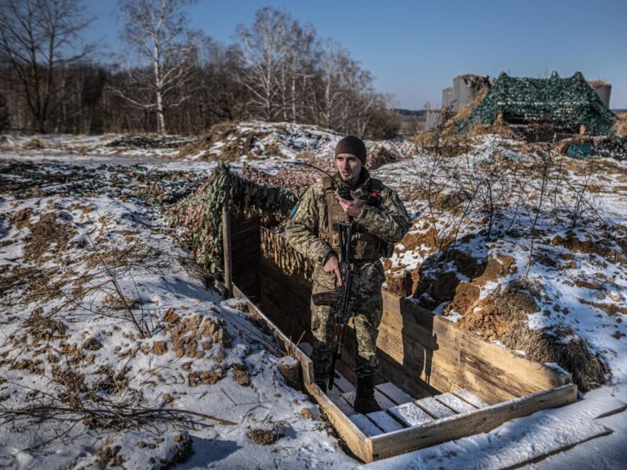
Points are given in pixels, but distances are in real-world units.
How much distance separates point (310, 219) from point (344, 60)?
2839 cm

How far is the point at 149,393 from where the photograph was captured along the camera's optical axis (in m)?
2.74

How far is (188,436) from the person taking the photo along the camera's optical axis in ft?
7.94

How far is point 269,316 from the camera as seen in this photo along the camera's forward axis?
6.50 metres

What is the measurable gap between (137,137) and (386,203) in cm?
1705

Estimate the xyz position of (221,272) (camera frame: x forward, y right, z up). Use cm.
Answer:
(506, -112, -46)

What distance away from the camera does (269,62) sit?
23.2 metres

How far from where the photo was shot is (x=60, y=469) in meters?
2.20

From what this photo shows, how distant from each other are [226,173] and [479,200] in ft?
11.6

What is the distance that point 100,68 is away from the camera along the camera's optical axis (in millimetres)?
37699

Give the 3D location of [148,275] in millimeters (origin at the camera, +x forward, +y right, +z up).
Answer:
(4306, -1707, -419)

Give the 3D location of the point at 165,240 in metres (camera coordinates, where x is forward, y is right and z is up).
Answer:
(5.45, -1.94, -0.07)

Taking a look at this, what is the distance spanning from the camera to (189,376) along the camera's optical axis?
289 cm

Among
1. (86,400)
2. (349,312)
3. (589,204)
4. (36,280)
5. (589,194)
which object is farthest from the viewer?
(589,194)

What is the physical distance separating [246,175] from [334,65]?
24322mm

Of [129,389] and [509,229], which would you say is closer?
[129,389]

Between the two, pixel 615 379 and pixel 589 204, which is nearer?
pixel 615 379

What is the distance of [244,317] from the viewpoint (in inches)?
150

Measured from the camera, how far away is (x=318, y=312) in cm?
358

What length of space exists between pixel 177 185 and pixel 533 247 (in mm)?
6039

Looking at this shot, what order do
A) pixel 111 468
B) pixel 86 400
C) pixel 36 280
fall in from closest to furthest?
pixel 111 468 → pixel 86 400 → pixel 36 280

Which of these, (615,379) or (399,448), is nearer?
(399,448)

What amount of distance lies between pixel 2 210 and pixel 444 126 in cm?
639
